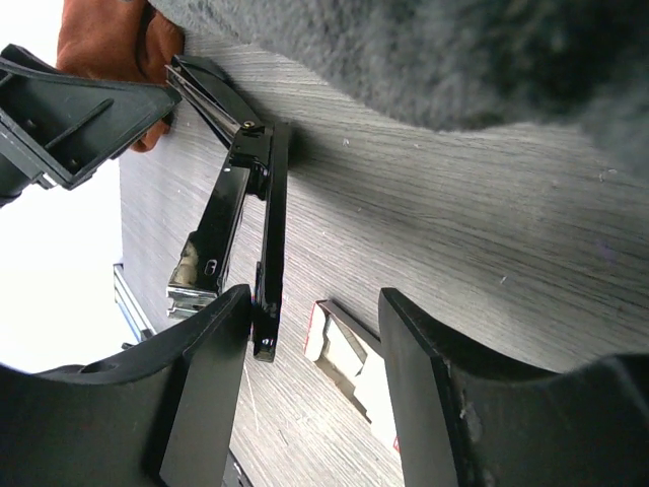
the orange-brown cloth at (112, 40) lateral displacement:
Left 0.17 meters
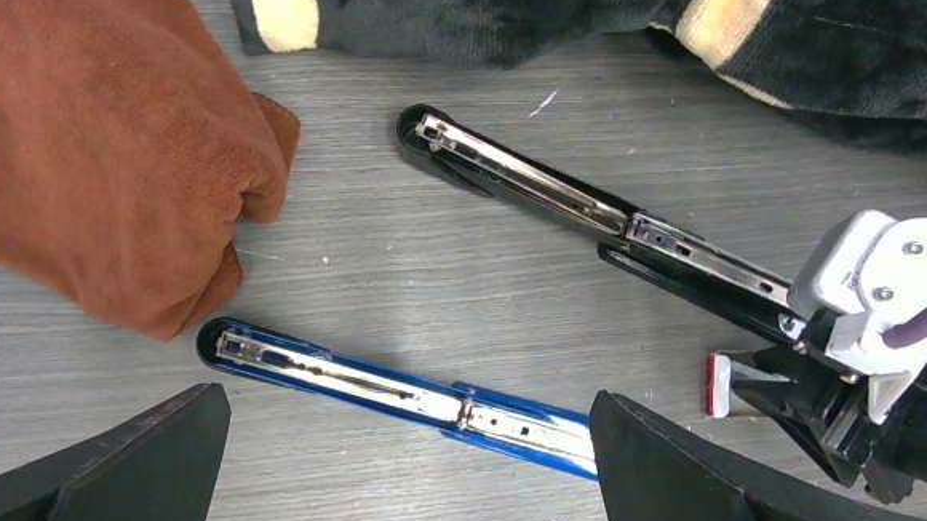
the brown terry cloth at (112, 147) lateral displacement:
Left 0.13 meters
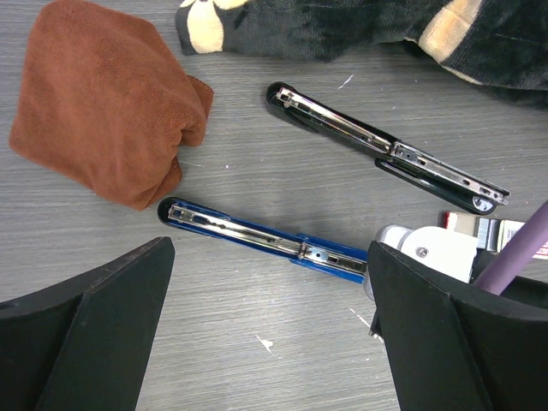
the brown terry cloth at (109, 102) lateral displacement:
Left 0.12 meters
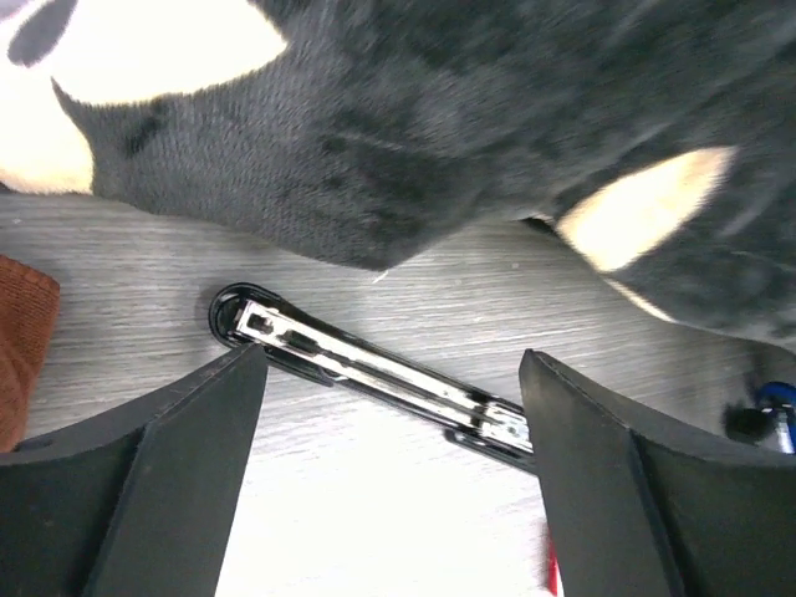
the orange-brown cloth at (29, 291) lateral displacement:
Left 0.13 meters
